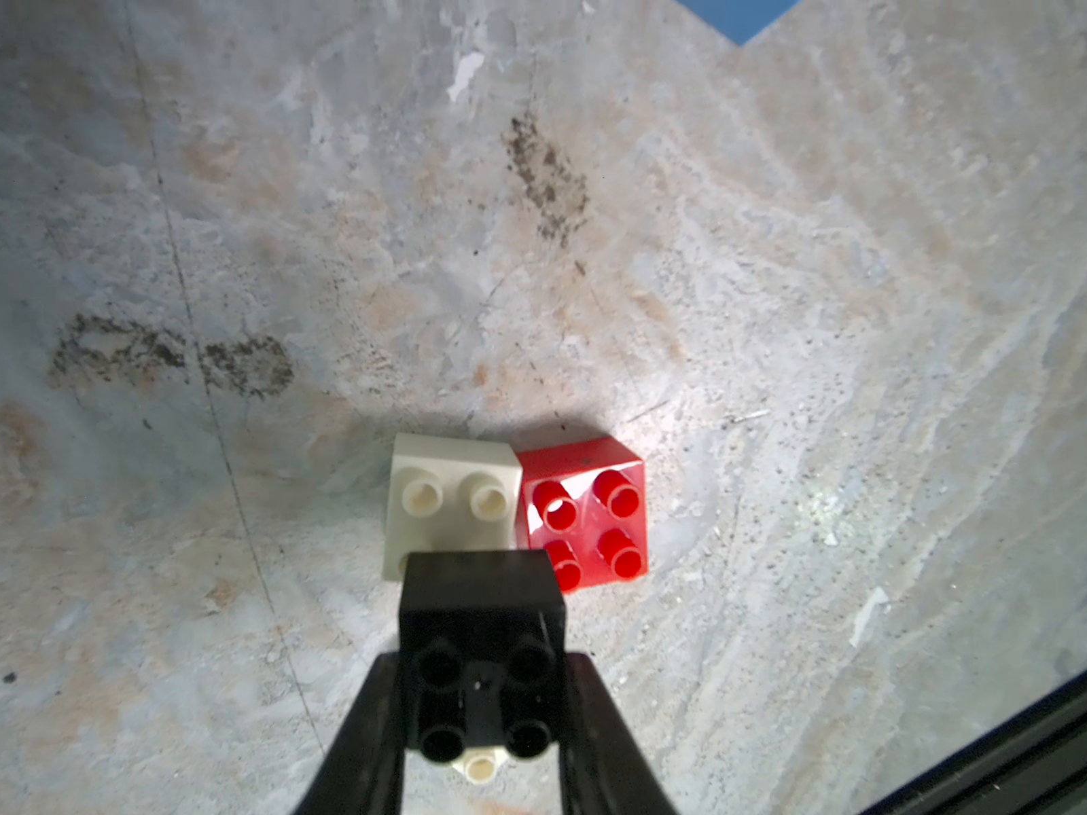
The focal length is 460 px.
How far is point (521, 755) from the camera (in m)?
0.083
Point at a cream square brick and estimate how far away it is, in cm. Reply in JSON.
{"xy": [448, 493], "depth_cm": 11.0}
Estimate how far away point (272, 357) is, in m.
0.118
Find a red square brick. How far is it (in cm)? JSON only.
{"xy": [585, 515], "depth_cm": 11.7}
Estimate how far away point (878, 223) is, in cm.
12.3
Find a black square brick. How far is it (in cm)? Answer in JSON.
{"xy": [479, 621], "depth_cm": 8.4}
